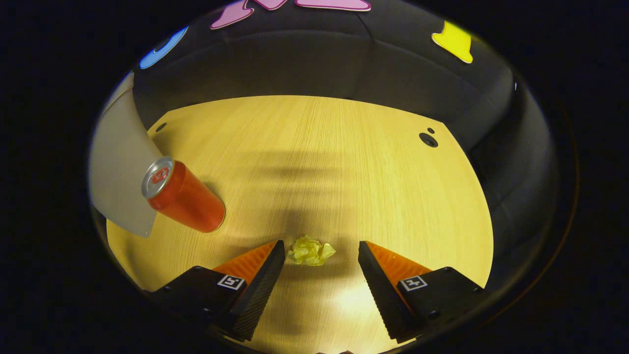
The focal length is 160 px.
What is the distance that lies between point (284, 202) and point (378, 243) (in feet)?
0.461

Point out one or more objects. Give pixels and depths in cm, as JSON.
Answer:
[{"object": "crumpled yellow paper", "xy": [310, 251], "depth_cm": 16.3}, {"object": "wooden table", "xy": [319, 162], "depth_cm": 25.0}, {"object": "red can", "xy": [183, 196], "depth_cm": 11.0}]

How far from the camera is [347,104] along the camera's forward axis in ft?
1.233

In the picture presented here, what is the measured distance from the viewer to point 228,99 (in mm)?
427

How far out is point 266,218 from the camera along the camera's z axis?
194 millimetres

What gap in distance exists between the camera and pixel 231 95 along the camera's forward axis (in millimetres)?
429

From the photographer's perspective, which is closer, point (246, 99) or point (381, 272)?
point (381, 272)

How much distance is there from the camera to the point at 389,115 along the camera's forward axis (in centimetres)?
36.4

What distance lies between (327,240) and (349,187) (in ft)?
0.303

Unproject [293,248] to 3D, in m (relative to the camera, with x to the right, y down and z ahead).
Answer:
(-0.027, 0.089, 0.167)

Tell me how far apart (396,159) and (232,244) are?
30.6 centimetres

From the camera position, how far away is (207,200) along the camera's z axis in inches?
6.03

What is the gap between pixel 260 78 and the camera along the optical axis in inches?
14.70

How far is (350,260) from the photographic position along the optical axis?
6.57 inches

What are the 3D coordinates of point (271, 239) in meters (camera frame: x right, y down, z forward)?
(-0.056, 0.081, 0.178)

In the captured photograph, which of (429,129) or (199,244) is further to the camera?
(429,129)

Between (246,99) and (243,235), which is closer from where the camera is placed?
(243,235)

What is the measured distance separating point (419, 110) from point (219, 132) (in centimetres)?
64.4
